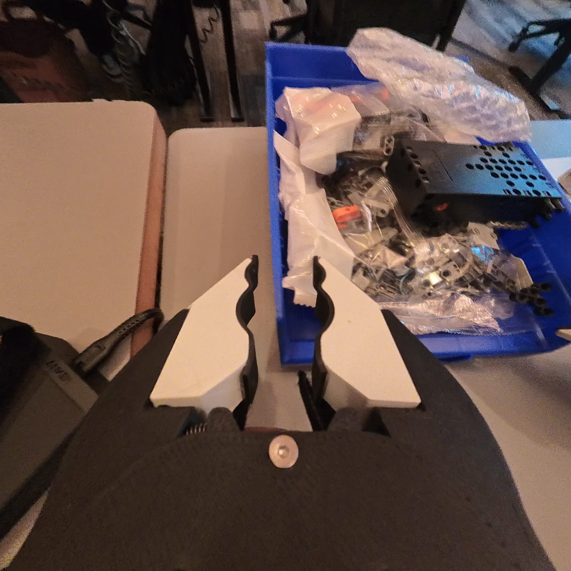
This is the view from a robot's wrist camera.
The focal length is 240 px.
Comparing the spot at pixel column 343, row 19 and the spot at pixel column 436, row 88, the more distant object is the spot at pixel column 343, row 19.
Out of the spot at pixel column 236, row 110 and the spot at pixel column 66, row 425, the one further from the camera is the spot at pixel column 236, row 110.
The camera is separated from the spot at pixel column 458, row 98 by 0.178m.
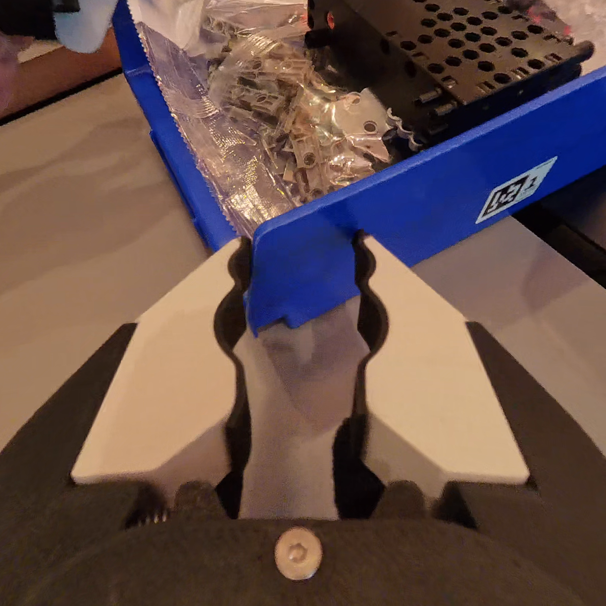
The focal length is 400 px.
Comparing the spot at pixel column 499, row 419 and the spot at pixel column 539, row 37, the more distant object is the spot at pixel column 539, row 37.
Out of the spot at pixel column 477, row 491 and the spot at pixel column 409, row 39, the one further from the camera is the spot at pixel column 409, row 39.
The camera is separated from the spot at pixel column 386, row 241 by 0.168m.
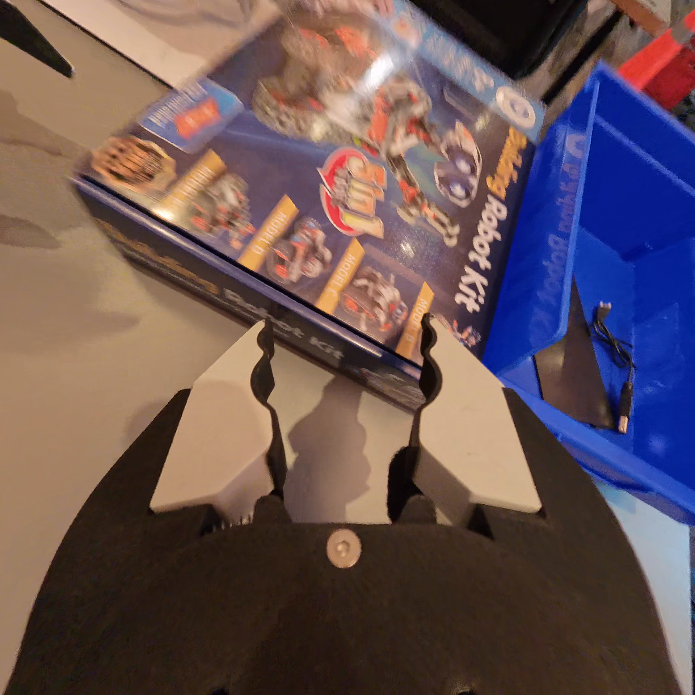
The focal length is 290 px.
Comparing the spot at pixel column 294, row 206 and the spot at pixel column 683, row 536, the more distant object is the spot at pixel column 683, row 536.
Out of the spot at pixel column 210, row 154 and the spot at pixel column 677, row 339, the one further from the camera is the spot at pixel column 677, row 339.
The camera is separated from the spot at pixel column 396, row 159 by 0.194m.
